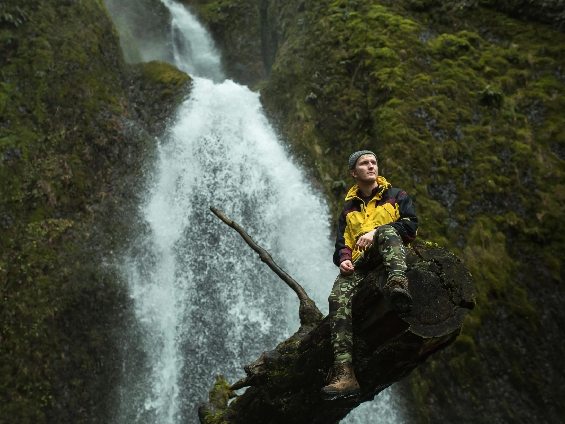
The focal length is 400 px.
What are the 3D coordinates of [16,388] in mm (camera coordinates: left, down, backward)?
(4741, 3138, -7069)

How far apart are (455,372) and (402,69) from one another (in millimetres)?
7200

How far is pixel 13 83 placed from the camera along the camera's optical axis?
1000 cm

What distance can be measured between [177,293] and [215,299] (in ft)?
2.88

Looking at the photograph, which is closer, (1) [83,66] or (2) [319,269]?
(2) [319,269]

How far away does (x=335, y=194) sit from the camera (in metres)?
9.36

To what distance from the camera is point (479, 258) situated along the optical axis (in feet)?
24.8

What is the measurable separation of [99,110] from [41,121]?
5.17ft

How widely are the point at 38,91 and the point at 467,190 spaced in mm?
10650

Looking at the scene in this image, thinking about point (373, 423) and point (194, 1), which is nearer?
point (373, 423)

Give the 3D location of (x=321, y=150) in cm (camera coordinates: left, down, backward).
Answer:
(-101, -159, -1029)

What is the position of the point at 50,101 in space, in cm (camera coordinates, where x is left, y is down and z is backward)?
(602, -286, -1027)

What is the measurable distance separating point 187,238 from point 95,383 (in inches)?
135

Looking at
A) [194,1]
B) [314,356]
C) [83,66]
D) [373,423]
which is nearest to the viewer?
[314,356]

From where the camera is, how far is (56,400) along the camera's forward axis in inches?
285

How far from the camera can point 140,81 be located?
13.9m

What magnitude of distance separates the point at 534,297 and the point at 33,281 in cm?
950

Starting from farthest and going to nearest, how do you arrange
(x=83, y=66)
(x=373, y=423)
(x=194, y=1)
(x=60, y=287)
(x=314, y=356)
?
(x=194, y=1)
(x=83, y=66)
(x=60, y=287)
(x=373, y=423)
(x=314, y=356)

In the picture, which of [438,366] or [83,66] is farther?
[83,66]

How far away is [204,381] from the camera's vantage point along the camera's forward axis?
25.1 feet

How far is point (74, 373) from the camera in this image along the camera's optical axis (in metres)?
7.53

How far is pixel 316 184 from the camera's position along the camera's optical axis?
384 inches

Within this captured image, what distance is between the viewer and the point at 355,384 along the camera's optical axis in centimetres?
267
